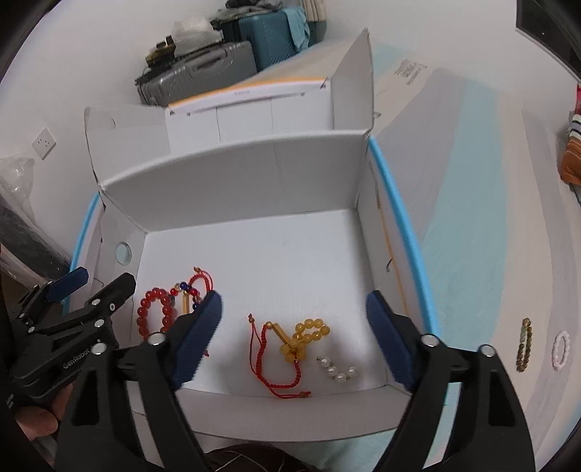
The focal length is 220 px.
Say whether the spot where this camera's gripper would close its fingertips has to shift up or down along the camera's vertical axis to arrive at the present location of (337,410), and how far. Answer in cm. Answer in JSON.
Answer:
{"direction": "down", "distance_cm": 9.9}

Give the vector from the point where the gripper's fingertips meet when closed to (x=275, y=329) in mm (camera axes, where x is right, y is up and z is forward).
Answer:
(-23, -59, 88)

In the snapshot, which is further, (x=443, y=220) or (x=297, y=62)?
(x=297, y=62)

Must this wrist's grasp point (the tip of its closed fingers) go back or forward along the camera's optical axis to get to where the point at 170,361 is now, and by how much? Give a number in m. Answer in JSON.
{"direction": "back", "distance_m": 0.069}

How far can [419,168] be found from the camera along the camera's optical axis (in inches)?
13.11

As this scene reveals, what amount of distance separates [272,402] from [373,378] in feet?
0.336

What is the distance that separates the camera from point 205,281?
0.826ft

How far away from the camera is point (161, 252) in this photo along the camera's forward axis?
0.284 metres

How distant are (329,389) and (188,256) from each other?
0.237m

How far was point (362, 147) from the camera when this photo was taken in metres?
0.200

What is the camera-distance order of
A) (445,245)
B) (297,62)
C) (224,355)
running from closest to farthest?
(224,355)
(445,245)
(297,62)

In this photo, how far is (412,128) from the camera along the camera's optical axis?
1.334 feet

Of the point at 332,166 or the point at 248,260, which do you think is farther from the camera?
the point at 248,260

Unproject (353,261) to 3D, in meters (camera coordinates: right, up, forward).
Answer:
(0.066, -0.028, 0.251)

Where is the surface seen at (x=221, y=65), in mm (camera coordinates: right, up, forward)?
(-272, 627, 606)

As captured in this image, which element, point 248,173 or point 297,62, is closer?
point 248,173

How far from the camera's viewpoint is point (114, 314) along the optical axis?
0.686ft

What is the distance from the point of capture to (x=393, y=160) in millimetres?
345

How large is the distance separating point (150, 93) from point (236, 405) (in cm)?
84.6

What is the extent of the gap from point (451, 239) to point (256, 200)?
0.872 ft

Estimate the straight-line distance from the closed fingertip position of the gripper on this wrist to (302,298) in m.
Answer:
0.111

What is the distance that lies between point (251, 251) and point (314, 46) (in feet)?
3.486

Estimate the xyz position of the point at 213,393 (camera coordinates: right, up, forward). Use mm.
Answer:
(-90, -169, 187)

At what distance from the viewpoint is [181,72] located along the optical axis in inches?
19.91

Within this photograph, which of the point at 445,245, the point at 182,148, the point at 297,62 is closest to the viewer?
the point at 445,245

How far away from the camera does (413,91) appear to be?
20.89 inches

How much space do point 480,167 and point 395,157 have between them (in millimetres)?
213
